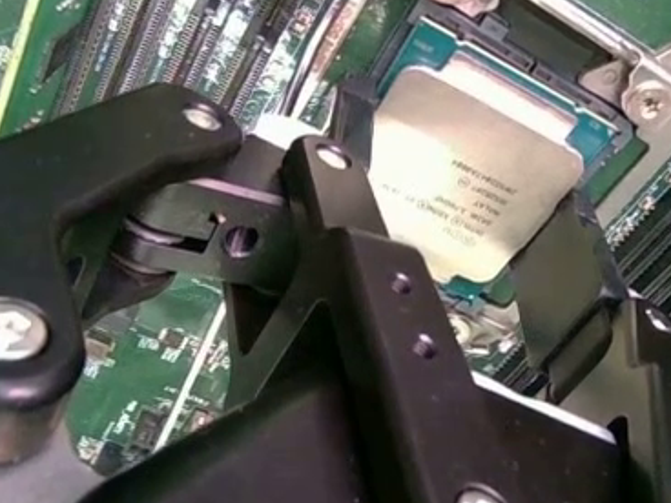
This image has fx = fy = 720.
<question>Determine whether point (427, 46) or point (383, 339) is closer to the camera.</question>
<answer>Point (383, 339).</answer>
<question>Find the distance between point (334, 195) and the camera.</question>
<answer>Around 10.3 centimeters.</answer>
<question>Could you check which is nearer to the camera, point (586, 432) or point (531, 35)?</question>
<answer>Point (586, 432).</answer>
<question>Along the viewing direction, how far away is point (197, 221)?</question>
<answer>Around 10.5 centimeters.</answer>
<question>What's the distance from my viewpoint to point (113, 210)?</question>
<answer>Around 9.0 centimeters.</answer>
